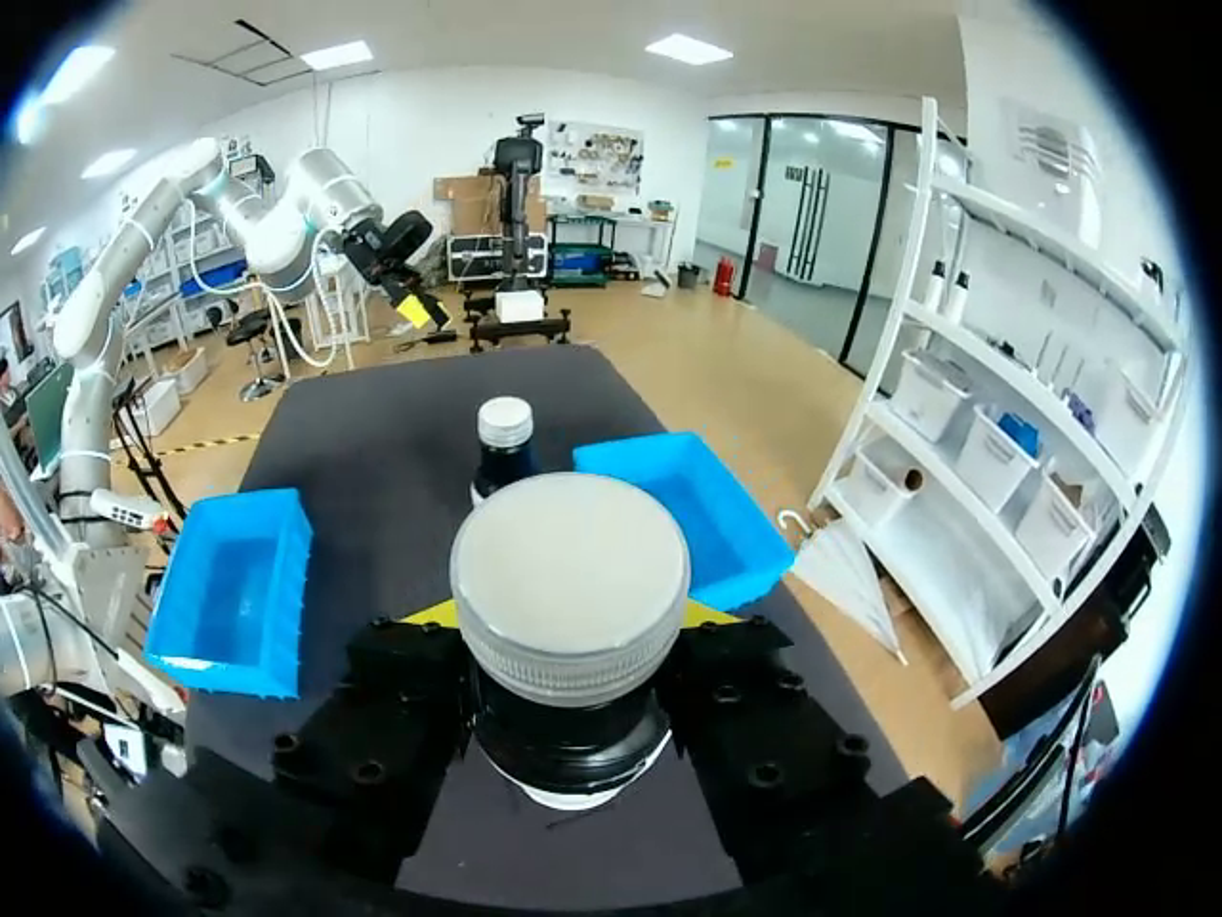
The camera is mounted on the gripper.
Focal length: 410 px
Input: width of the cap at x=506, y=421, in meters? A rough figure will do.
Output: The estimated width of the cap at x=506, y=421 is 0.04 m.
